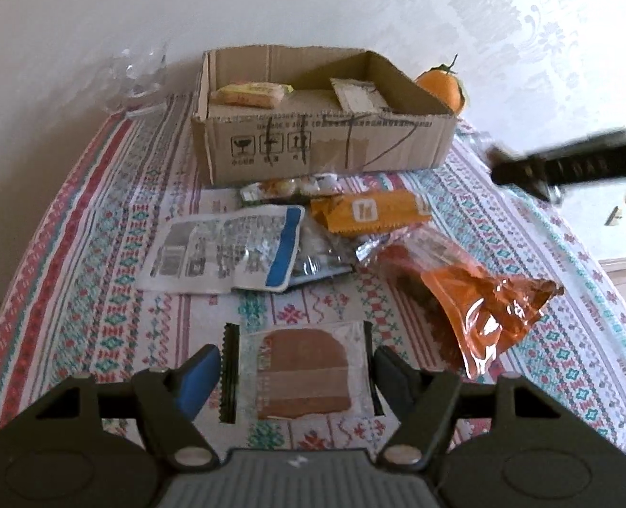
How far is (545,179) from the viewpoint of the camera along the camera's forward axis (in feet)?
0.521

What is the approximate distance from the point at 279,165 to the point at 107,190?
6.77 inches

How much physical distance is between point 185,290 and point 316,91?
392 millimetres

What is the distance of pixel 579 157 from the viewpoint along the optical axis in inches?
5.25

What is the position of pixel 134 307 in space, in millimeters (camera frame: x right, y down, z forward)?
(-120, 35, 214)

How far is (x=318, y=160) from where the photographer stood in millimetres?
317

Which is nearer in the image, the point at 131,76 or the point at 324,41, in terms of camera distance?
the point at 131,76

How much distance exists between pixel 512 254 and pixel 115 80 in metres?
0.525

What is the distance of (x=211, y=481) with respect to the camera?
5.1 centimetres

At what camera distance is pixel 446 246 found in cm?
25.1

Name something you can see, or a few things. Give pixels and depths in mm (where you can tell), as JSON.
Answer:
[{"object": "pale packet", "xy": [356, 95], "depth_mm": 432}, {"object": "patterned tablecloth", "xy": [77, 253], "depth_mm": 244}, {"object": "white-and-blue bag", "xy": [225, 253], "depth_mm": 234}, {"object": "glass bowl", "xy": [140, 72]}, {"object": "crinkled orange bag", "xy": [483, 314], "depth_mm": 210}, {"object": "brown biscuit", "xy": [302, 385], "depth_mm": 134}]

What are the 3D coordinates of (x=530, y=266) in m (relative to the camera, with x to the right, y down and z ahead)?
(0.197, 0.010, 0.277)

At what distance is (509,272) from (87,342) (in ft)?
1.070

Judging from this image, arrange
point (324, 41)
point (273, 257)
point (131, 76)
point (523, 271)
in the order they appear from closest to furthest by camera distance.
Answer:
point (273, 257)
point (523, 271)
point (131, 76)
point (324, 41)

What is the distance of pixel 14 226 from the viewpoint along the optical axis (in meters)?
0.550

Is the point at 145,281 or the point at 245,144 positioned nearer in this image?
the point at 145,281

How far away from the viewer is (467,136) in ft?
1.530

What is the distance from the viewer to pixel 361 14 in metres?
0.443
